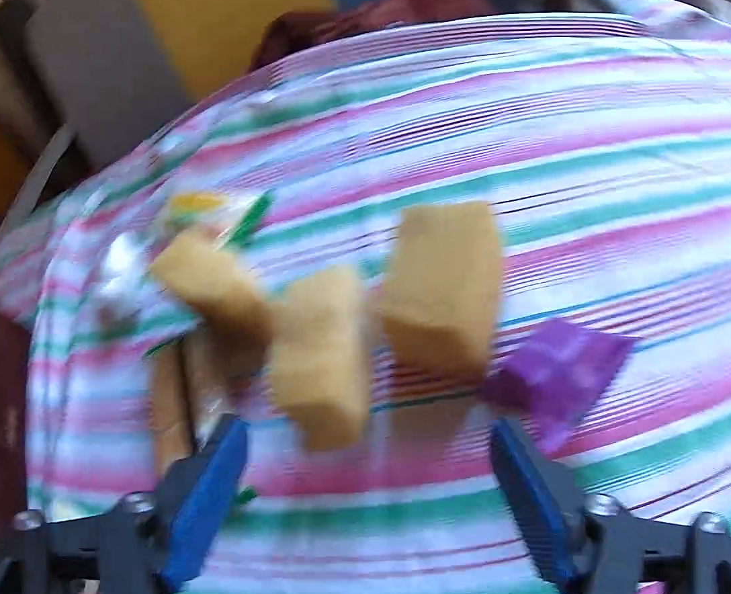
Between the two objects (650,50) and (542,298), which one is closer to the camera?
(542,298)

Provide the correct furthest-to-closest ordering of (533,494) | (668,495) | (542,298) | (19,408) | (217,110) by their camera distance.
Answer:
(217,110) > (19,408) > (542,298) > (668,495) > (533,494)

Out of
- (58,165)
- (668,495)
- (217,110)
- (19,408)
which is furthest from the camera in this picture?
(58,165)

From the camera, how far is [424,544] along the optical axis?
0.15m

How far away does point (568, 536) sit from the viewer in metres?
0.06

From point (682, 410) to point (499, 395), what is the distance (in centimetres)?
9.3

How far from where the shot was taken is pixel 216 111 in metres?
0.38

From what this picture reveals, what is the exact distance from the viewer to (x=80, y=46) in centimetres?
67.9

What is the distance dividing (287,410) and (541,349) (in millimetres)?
104

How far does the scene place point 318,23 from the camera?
495 mm

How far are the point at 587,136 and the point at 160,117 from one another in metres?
0.94

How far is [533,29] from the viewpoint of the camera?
12.71 inches

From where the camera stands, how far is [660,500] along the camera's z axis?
130 mm

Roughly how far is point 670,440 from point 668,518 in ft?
0.12

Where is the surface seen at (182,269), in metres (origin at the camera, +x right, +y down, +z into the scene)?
(-0.098, -0.015, 0.207)

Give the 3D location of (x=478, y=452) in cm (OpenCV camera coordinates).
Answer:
(5.1, 6.9, 17.1)

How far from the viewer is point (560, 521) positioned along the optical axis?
0.07 metres

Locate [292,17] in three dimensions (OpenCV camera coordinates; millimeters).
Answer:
(-107, -412, 502)

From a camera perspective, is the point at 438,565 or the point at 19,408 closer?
the point at 438,565

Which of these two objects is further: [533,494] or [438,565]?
[438,565]

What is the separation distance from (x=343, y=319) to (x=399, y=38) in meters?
0.32

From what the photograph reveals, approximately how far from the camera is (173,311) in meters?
0.27

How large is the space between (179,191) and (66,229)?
0.20 m
